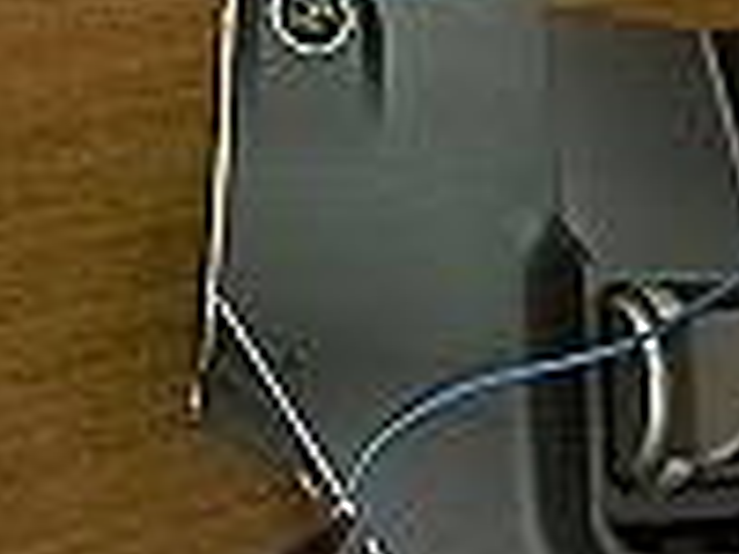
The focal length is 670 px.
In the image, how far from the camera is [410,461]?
392 millimetres

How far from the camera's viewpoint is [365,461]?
0.383 metres

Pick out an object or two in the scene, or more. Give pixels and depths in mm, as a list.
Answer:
- brown carpet (11, 284): 653 mm

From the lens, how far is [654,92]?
0.516 meters

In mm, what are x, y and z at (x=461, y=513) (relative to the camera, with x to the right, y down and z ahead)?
(54, 137, 387)

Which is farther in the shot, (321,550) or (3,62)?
(3,62)

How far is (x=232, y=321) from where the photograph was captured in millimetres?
409

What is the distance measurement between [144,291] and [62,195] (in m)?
0.107

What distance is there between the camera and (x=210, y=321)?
418mm

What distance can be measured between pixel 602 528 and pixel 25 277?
21.06 inches

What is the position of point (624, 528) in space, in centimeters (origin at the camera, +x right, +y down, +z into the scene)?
(15.7, 15.6, 40.1)

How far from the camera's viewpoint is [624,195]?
48.2 centimetres

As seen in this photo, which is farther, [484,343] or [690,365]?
[484,343]

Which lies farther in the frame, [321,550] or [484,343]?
[484,343]

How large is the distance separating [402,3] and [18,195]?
394mm

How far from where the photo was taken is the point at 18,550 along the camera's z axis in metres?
0.664

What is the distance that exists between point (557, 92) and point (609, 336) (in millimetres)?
219

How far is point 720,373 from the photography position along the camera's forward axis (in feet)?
1.015
